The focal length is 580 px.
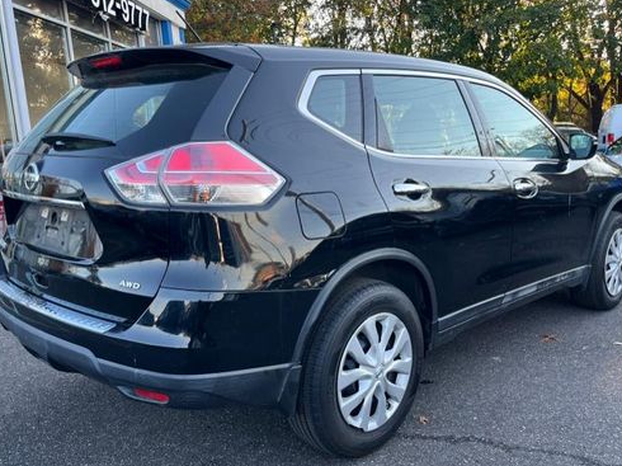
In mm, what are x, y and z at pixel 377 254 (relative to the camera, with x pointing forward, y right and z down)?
(2512, 287, 92)

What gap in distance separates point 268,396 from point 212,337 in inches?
14.1

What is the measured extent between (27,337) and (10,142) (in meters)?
6.58

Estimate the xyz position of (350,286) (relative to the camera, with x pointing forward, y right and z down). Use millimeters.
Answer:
(2497, 171, 227)

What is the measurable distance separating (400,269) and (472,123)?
1.05 metres

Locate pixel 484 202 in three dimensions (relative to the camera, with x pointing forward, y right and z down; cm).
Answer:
(308, 92, -16)

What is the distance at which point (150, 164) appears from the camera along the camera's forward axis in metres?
2.12

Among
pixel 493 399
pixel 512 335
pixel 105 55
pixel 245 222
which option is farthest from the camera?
pixel 512 335

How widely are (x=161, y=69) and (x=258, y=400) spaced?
141 centimetres

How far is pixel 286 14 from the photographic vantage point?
872 inches

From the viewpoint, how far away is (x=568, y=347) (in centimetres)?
382

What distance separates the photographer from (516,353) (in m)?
3.76

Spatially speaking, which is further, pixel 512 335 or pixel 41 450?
pixel 512 335

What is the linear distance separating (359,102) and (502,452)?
5.60 ft

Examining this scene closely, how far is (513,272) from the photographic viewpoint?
11.1 feet

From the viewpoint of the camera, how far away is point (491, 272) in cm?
322

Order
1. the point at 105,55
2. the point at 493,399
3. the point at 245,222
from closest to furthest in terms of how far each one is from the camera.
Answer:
the point at 245,222
the point at 105,55
the point at 493,399

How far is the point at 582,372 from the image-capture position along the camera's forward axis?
3.44 metres

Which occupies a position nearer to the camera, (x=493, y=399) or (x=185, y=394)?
(x=185, y=394)

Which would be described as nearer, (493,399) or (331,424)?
(331,424)

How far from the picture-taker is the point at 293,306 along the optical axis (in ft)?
7.38

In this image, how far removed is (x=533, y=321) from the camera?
4.34 metres

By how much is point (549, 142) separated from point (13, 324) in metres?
3.29
